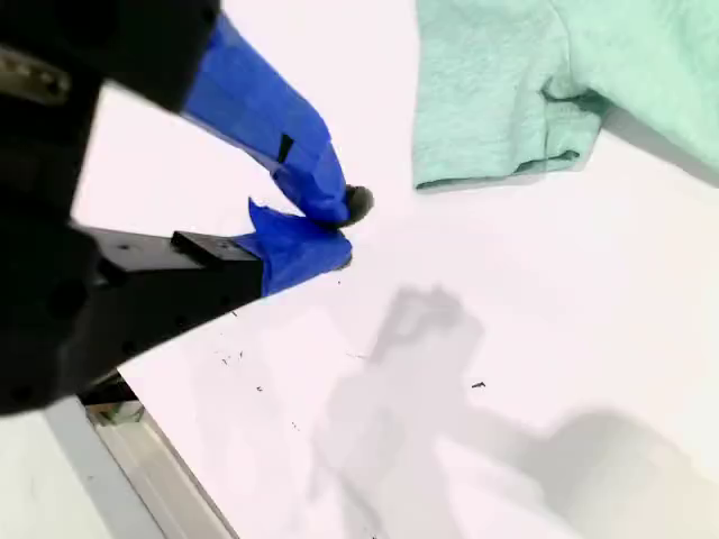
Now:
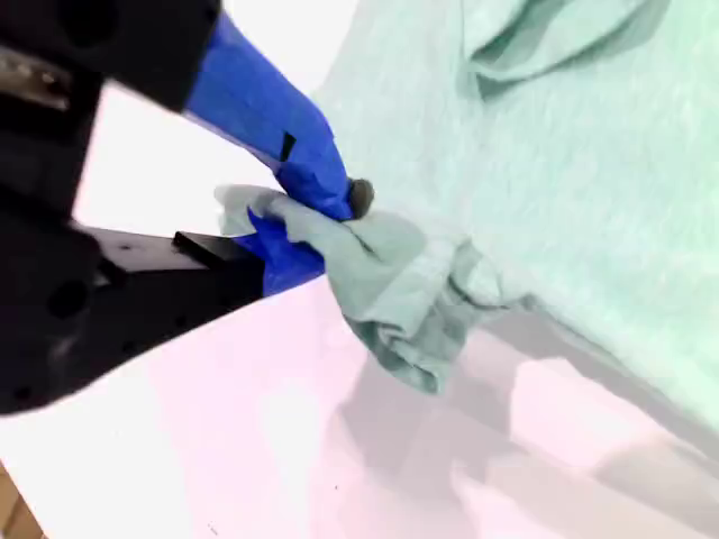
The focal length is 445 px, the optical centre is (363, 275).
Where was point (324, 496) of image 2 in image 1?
[331, 306]
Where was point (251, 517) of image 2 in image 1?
[266, 324]
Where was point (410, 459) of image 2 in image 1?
[407, 276]
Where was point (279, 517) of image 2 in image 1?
[290, 322]
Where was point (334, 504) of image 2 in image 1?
[338, 311]
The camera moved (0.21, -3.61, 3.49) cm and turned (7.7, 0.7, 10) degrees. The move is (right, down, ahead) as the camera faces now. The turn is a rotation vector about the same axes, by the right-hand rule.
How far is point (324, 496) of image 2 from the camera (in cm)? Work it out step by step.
Match in image 1: (331, 306)
Lens distortion: small
With the camera's turn undone = (331, 306) rotated by (-7.7, -0.7, -10) degrees = (336, 373)
Shift in y = 373 - 496 = -123 px
Pixels from centre = 373 - 275 = 98 px
Depth = (focal length × move down - pixels from centre × move ahead) / shift = (445 × (-3.61) - 98 × 3.49) / (-123) = (-1606.45 - 342.02) / (-123) = -1948.47 / (-123) = 15.8 cm
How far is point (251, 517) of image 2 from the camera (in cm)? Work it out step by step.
Match in image 1: (266, 324)
Lens distortion: small
With the camera's turn undone = (266, 324) rotated by (-7.7, -0.7, -10) degrees = (273, 403)
Shift in y = 403 - 517 = -114 px
Pixels from centre = 403 - 275 = 128 px
Depth = (focal length × move down - pixels from centre × move ahead) / shift = (445 × (-3.61) - 128 × 3.49) / (-114) = (-1606.45 - 446.72) / (-114) = -2053.17 / (-114) = 18.0 cm
